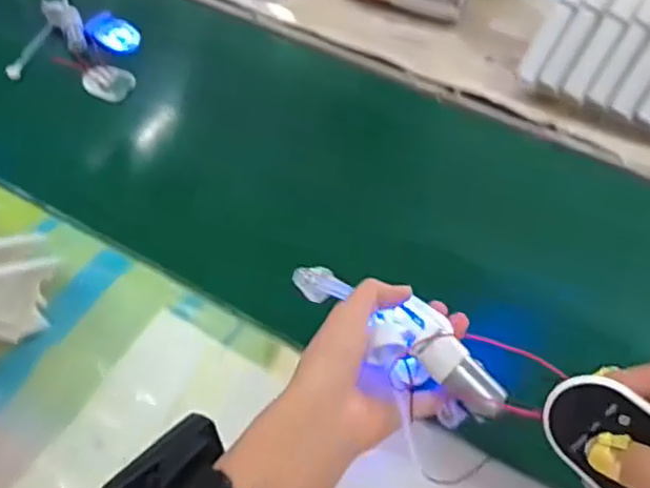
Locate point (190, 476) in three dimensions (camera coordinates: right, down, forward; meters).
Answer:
(-0.072, 0.122, 0.337)

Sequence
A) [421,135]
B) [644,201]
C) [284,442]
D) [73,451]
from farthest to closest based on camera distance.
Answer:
[421,135]
[644,201]
[73,451]
[284,442]

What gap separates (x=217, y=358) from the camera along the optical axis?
1.767 ft

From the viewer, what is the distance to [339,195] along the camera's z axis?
779 millimetres

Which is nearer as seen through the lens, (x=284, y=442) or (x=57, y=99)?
(x=284, y=442)

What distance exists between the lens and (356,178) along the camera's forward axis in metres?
0.782

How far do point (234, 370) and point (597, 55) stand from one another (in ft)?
1.891

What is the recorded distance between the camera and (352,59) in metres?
0.817

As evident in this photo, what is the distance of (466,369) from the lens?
1.263 feet

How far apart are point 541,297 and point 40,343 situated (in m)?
0.539

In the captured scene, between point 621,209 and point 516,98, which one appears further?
point 516,98

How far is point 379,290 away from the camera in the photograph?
1.323 feet

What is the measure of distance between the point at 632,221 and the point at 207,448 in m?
0.560

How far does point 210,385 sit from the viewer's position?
531mm

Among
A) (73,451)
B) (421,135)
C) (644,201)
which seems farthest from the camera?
(421,135)

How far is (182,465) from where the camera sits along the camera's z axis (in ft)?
1.122

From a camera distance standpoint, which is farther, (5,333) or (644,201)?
(644,201)

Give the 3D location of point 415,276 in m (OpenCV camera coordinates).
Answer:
(0.109, 0.037, 0.785)

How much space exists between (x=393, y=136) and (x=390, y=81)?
6.9cm

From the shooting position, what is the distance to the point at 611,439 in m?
0.303

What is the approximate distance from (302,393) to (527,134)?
0.528 m

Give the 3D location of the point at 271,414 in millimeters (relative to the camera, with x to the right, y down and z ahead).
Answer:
(-30, 93, 352)
